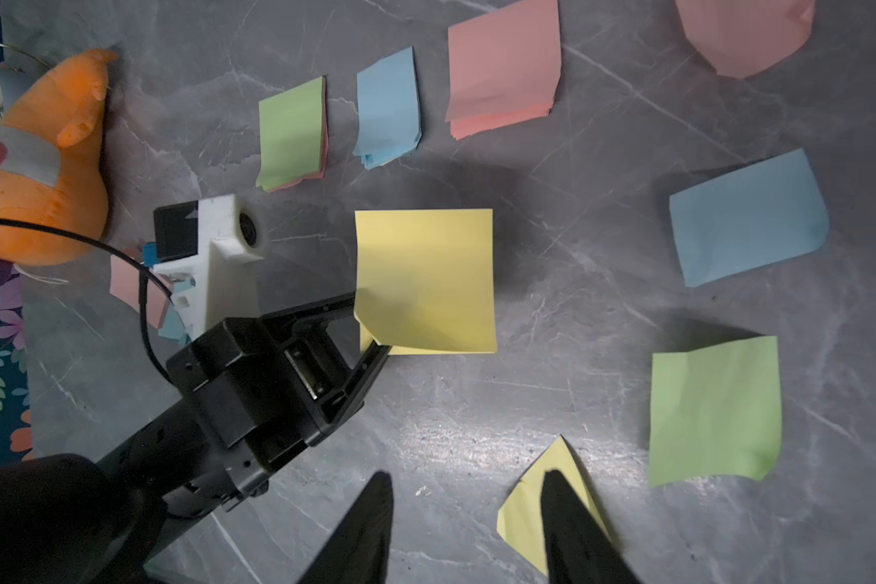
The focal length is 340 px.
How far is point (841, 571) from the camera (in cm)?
17.8
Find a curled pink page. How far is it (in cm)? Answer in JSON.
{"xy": [744, 34], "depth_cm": 18.5}
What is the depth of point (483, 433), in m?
0.246
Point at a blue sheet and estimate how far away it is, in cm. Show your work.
Position in the image: (751, 218)
Opposite edges: (733, 172), (761, 265)
Size in pixels = √((761 - 733)² + (265 - 172)²) = 97 px
True size ≈ 5.0 cm
Distance from the camera = focal length × true size / size in pixels = 340 × 5.0 / 97 = 17.5 cm
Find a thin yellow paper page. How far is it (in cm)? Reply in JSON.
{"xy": [518, 520], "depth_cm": 23.8}
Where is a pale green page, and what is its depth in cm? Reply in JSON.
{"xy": [717, 410], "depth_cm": 19.3}
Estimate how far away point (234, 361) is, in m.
0.159
